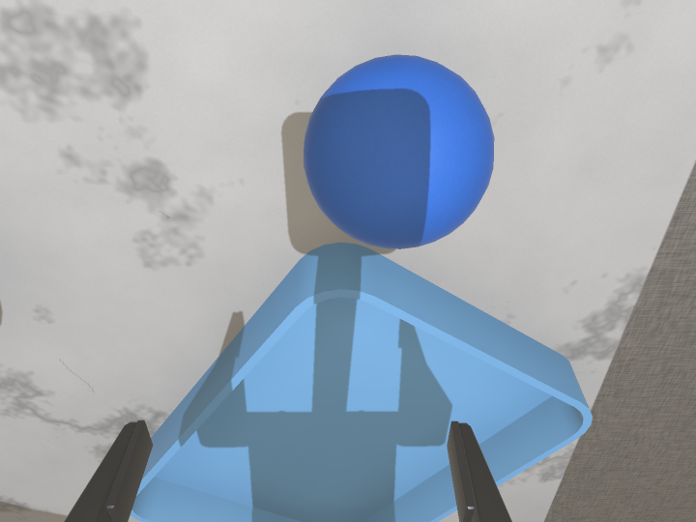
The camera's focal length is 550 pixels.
Work out how far the tray seen at column 356, row 403 is from the camera's viewpoint. Answer in centimeters. A rough figure will do. Answer in JSON.
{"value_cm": 29}

How far must I translate sideways so my jaws align with the surface at column 474, row 55 in centimeters? A rough figure will do. Answer in JSON. Use signs: + is right.
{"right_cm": 5}

Looking down from my wrist, is the tray seen at column 356, row 403 off to my left? Answer in JSON.
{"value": false}

Which is closer to the end-of-arm tool, the surface at column 445, row 29 or the ball seen at column 398, row 152? Answer in JSON.
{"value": "ball seen at column 398, row 152"}

Tool tip moves 15 cm along its heading. Still short of the surface at column 401, row 266 afterwards? Answer in JSON.
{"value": false}

